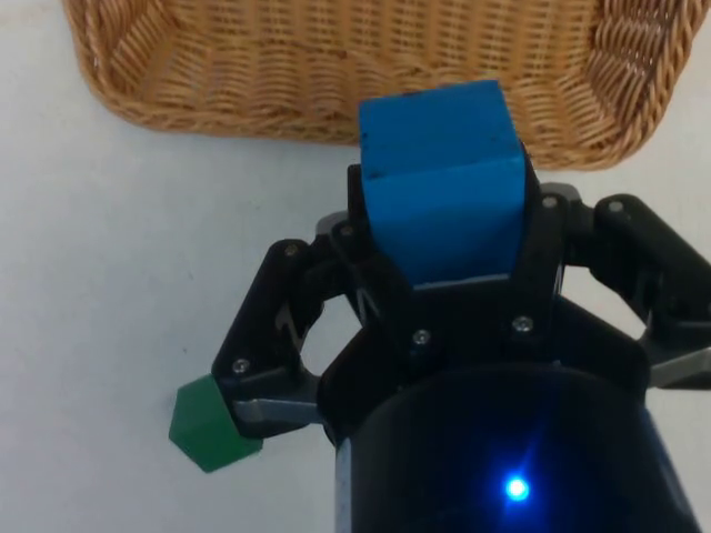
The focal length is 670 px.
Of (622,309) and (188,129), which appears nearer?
(188,129)

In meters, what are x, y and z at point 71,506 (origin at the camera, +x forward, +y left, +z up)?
(0.603, 0.253, -0.202)

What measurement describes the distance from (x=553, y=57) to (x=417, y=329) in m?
0.290

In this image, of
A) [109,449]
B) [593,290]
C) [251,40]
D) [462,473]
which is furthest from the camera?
[109,449]

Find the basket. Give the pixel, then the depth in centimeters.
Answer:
[333, 77], 36.1 centimeters

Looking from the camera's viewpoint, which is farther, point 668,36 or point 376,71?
point 376,71

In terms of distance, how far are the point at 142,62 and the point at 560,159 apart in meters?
0.224

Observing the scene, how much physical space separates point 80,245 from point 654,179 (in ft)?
1.248

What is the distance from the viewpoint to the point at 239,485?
1.976 ft

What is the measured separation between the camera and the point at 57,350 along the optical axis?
0.498 metres

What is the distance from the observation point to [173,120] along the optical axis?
1.116 feet

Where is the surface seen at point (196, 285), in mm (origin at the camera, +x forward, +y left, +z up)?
(474, 113, -5)

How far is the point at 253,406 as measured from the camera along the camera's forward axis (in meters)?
0.153

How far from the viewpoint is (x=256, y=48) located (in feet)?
1.193

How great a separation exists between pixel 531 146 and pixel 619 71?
0.059m

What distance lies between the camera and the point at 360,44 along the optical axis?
0.368 meters

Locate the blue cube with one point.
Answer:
[446, 205]

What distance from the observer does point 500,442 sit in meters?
0.108

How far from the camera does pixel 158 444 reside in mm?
564
